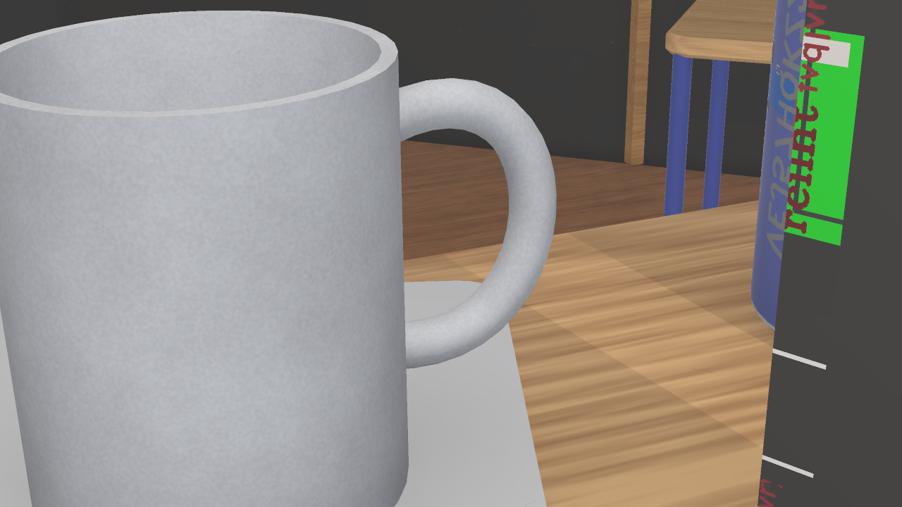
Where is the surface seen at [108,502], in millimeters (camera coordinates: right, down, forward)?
(-60, 44, 227)

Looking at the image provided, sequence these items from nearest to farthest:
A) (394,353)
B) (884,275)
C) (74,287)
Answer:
(884,275)
(74,287)
(394,353)

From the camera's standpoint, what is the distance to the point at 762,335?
32.1 centimetres

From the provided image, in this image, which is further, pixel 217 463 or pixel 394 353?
pixel 394 353

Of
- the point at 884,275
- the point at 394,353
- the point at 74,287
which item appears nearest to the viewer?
the point at 884,275

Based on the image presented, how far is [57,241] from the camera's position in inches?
8.22

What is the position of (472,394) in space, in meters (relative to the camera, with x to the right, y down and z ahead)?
(0.005, 0.032, 0.294)

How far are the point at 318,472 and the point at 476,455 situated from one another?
49mm

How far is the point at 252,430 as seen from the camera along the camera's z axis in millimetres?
221

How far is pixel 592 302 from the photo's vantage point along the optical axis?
13.40 inches

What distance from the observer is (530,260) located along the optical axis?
0.887 ft

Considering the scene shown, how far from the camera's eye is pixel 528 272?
271mm

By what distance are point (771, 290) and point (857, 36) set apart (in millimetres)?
197

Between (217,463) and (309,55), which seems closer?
(217,463)

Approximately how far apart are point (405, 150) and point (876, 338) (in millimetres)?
2706

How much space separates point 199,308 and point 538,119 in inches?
101.49

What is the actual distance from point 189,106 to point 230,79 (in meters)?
0.010

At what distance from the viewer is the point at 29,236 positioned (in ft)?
0.695

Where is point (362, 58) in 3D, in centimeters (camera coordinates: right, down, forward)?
(-1.7, -3.8, 24.9)

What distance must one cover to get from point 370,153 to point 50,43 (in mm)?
73

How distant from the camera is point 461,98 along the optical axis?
25.1cm

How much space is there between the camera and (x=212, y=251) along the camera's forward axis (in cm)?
20.6
